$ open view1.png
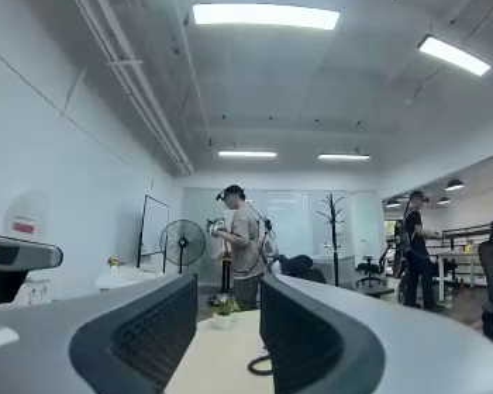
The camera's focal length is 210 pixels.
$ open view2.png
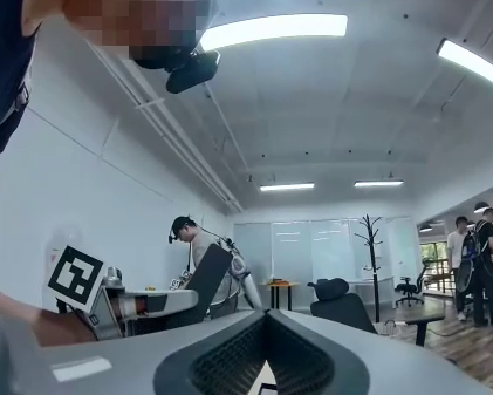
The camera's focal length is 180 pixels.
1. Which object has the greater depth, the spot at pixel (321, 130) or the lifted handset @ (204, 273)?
the spot at pixel (321, 130)
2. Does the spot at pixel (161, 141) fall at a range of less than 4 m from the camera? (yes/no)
yes
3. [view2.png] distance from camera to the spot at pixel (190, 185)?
3.59 m
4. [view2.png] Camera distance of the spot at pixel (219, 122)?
3.38 m
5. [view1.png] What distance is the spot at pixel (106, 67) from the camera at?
2.09 m
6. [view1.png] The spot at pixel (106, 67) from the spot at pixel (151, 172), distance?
2.08 m
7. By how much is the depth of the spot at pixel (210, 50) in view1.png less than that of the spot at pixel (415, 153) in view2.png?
0.77 m
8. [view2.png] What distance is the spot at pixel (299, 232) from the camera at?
4.57 m
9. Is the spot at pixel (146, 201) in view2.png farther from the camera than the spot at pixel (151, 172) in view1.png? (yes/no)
no
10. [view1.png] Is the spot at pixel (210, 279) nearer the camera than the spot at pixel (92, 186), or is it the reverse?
the spot at pixel (92, 186)
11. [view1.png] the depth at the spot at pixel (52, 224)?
1.50 m
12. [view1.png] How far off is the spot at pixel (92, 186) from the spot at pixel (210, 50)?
2.45 m
